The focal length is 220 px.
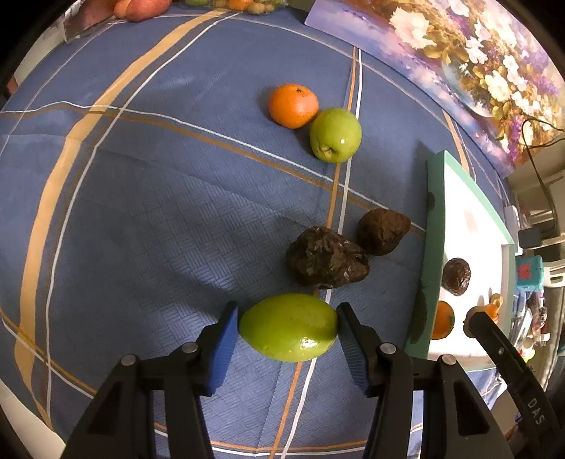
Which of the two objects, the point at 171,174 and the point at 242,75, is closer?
the point at 171,174

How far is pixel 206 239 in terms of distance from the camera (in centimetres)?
12.3

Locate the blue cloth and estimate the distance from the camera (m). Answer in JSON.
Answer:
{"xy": [141, 212], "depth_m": 0.112}

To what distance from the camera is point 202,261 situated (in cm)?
12.0

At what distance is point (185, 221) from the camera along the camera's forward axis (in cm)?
12.0

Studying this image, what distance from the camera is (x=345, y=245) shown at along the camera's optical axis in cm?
12.8

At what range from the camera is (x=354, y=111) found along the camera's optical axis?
176 millimetres

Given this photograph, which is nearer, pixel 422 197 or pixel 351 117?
pixel 351 117

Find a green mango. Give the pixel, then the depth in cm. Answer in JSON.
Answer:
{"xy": [289, 327], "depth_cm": 9.6}

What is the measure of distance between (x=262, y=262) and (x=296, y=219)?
3.6 cm

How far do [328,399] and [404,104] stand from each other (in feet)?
1.108

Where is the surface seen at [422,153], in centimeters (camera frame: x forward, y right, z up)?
(19.9, 16.1, 11.1)

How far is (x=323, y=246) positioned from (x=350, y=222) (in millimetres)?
53

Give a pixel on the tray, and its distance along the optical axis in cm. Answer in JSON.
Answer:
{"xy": [433, 247], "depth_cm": 16.1}

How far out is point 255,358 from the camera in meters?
0.120

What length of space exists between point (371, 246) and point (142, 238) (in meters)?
0.146

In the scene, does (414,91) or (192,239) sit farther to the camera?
(414,91)

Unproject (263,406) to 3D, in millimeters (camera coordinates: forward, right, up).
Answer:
(115, -14, -105)

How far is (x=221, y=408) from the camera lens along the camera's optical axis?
0.107 metres

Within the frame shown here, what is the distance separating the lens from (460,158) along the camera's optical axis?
0.229 m
